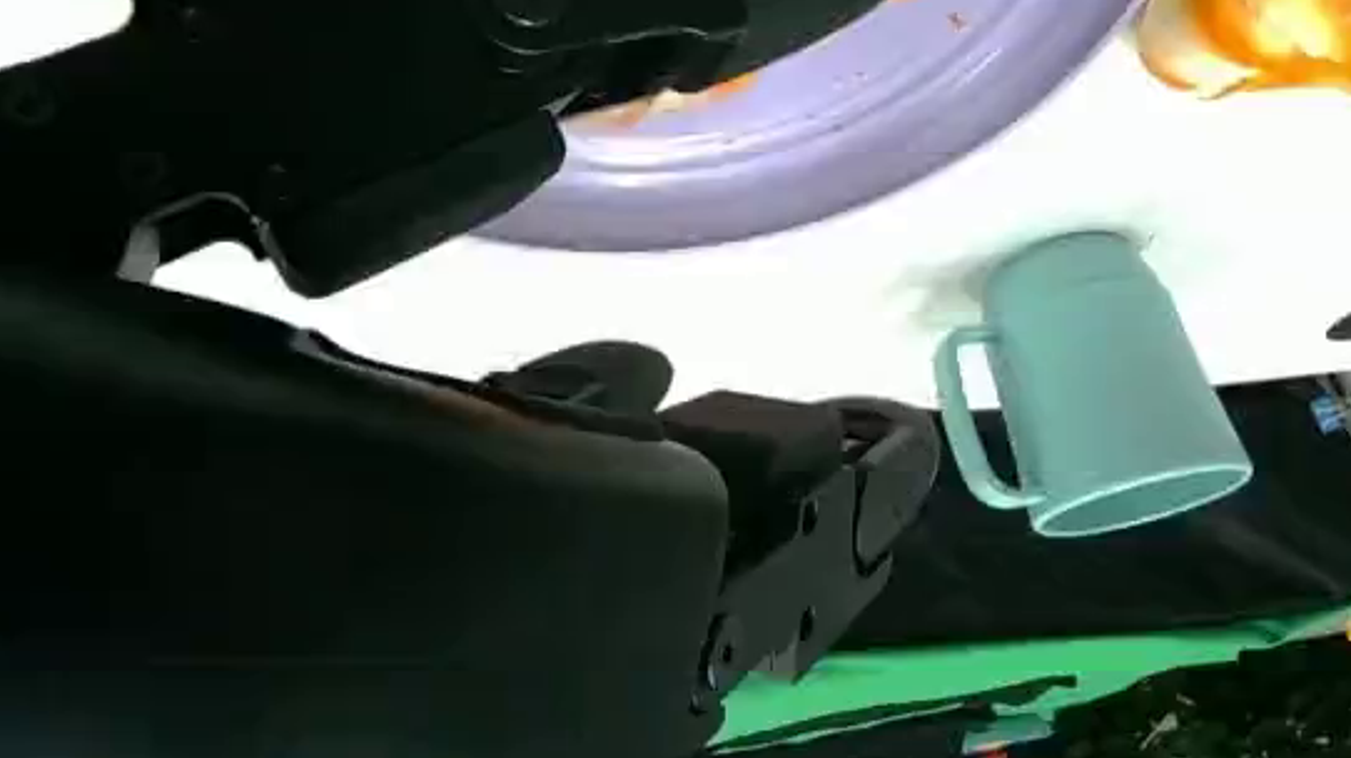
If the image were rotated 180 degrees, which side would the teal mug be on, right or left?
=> Left
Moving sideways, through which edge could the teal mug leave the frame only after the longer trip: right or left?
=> Left
